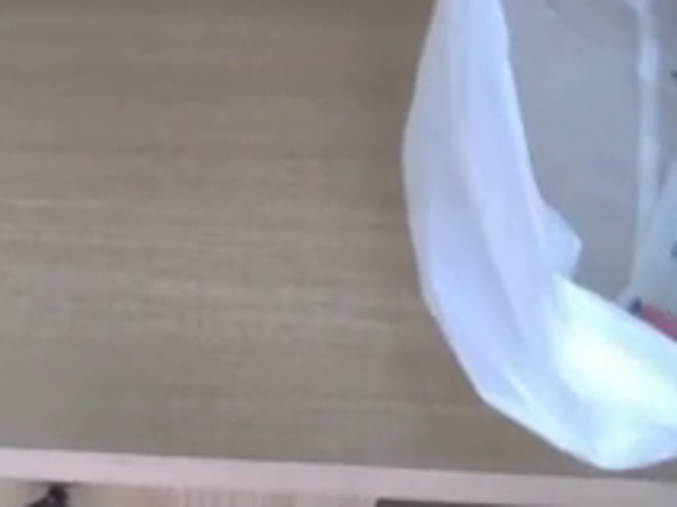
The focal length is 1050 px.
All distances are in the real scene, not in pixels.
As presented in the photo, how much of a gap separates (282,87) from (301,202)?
0.249 feet

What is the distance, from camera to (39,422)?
0.413 meters

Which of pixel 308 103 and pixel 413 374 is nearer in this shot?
pixel 413 374

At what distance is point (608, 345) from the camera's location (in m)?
0.368

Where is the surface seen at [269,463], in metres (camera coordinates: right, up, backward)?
(-0.028, -0.083, -0.416)

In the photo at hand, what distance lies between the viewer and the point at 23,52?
544 mm

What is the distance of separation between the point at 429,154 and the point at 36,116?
19.7 centimetres

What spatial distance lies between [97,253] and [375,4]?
0.221 m

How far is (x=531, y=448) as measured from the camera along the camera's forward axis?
43.6cm

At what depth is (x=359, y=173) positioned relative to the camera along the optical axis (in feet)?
1.700

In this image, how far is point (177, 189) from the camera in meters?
0.499

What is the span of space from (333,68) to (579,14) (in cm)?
13.3

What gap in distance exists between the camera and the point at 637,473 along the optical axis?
0.433 m

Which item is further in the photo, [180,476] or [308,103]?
[308,103]

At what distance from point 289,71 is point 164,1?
0.084 meters

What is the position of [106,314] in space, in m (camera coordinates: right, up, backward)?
(-0.100, -0.026, -0.450)

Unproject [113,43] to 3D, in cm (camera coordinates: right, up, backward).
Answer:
(-11.8, 10.9, -55.7)

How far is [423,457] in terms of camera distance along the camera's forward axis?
42.6 centimetres

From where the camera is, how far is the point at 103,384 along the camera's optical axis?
428 millimetres
